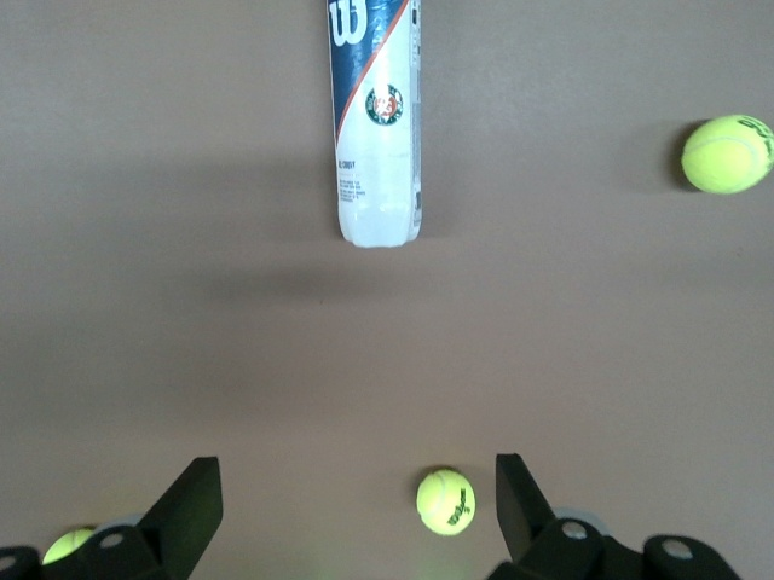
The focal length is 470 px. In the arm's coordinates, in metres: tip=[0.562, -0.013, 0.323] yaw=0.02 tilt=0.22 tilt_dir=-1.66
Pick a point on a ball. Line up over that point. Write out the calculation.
Ball: at (729, 151)
Going straight down, the gripper lands at: (382, 247)
Offset right in the picture ≈ 0.293 m
Offset up in the picture ≈ 0.091 m
Picture right, in the arm's axes = (cos(yaw), sin(yaw)) = (cos(0.02), sin(0.02)) = (1.000, 0.020)
Picture up, in the arm's axes = (-sin(yaw), cos(yaw)) = (-0.020, 1.000)
Move = offset right · picture right + offset up · picture up = 0.293 · (1.000, 0.020) + 0.091 · (-0.020, 1.000) = (0.291, 0.097) m
Goal = tip + move = (0.562, -0.013) + (0.291, 0.097) = (0.853, 0.084) m
Length of the move = √(0.291² + 0.097²) = 0.307 m
Already lined up (within 0.02 m)? 0.307 ≥ 0.02, so no
